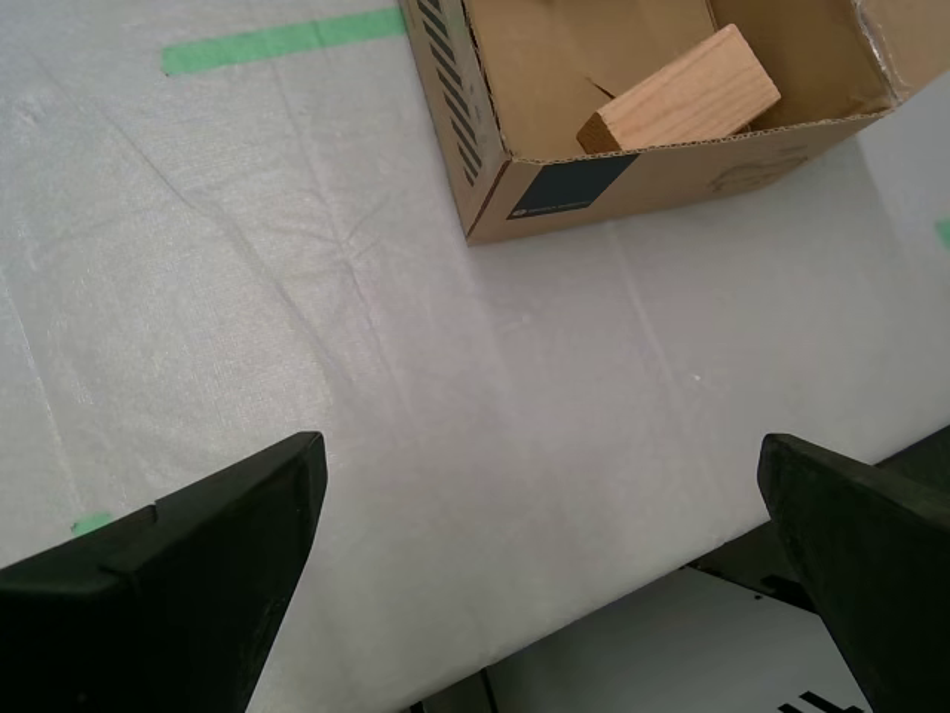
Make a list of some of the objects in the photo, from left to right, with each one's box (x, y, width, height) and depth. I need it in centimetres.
- green tape strip: [162, 7, 243, 69]; 35.1 cm
- cardboard box: [401, 0, 549, 244]; 38.1 cm
- wooden block: [577, 25, 204, 129]; 37.3 cm

